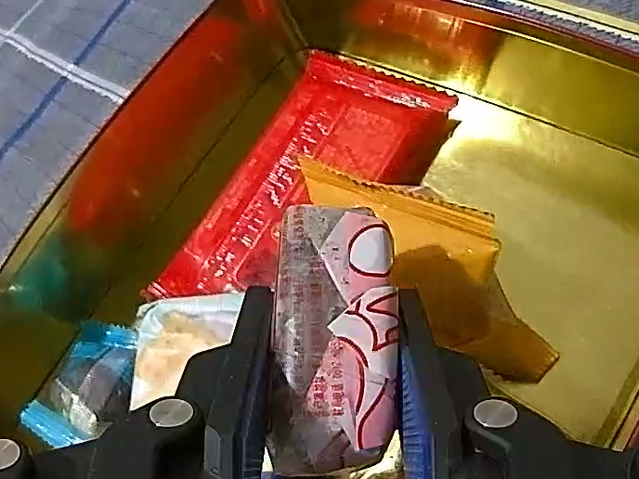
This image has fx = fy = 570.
width of the pink snack packet at column 333, row 404 in scene (centimeters) ... 2.2
